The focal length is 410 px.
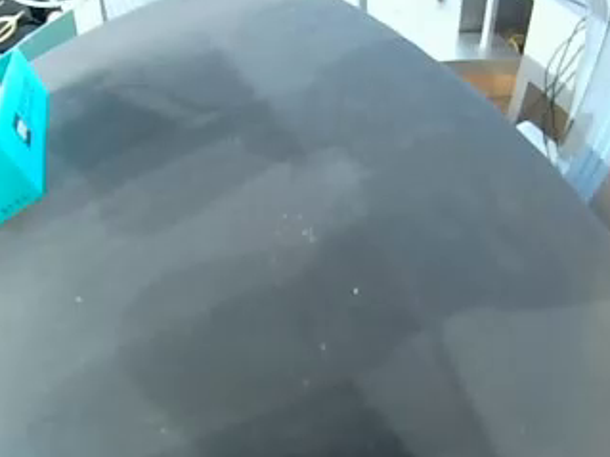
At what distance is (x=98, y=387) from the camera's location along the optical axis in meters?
0.336

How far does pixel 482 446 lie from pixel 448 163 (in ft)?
1.042

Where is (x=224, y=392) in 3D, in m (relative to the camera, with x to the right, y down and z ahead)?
(-0.070, 0.142, 0.327)

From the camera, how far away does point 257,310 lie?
1.219 ft

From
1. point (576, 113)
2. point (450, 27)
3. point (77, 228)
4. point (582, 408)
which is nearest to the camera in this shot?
point (582, 408)

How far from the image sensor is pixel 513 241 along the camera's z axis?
397mm

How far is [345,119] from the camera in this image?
0.524 m

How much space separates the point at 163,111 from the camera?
1.908 ft

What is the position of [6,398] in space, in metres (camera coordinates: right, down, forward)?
(-0.334, 0.172, 0.332)

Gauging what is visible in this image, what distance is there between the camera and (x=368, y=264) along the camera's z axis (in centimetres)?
39.2

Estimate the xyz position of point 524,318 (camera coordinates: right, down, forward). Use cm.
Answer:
(21.6, 7.5, 34.6)

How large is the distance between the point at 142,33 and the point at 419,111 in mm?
645

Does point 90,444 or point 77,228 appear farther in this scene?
point 77,228

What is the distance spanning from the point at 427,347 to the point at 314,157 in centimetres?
25.7

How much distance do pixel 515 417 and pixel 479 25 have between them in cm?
227.5

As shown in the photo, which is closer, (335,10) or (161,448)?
(161,448)

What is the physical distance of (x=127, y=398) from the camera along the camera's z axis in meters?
0.328

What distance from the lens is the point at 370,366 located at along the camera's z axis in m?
0.332

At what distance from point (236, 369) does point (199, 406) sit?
4.6 centimetres

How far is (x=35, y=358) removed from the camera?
1.178 ft

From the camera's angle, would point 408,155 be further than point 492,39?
No

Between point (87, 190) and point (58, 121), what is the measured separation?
9.78 inches

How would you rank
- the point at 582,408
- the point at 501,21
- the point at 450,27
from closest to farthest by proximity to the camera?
the point at 582,408
the point at 501,21
the point at 450,27
